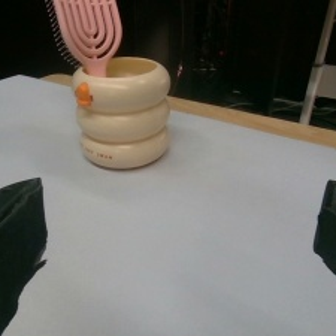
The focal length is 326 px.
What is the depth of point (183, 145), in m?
0.398
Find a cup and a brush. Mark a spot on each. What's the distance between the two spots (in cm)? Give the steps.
Cup: pixel (121, 112), depth ≈ 31.3 cm
Brush: pixel (87, 33), depth ≈ 32.2 cm
Gap across the image ≈ 8.8 cm
Depth gap = 32.2 − 31.3 = 0.9 cm
Distance = √(gap across the image² + depth gap²) = √(8.8² + 0.9²) = 8.8 cm
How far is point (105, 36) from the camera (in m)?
0.339
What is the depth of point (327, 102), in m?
1.883
